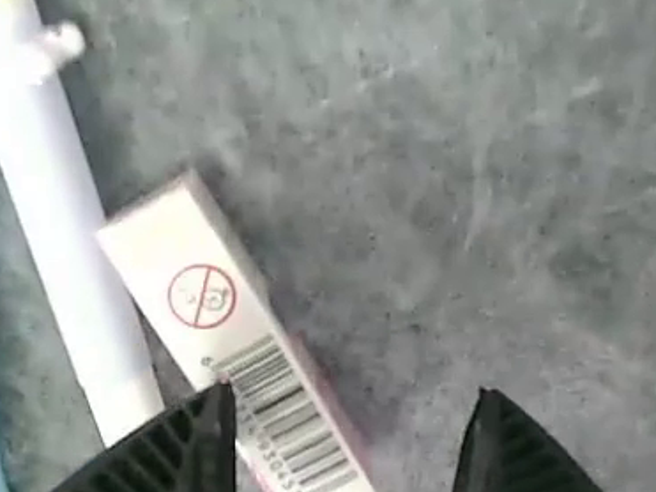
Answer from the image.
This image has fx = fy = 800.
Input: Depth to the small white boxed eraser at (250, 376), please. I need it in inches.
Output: Roughly 5.2in.
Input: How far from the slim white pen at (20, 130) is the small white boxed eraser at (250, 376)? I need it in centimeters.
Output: Roughly 5.2cm.
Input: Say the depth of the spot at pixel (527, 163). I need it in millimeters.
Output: Roughly 132mm.
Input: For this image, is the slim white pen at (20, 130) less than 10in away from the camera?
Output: Yep.
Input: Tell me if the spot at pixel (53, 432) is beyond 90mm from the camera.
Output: Yep.
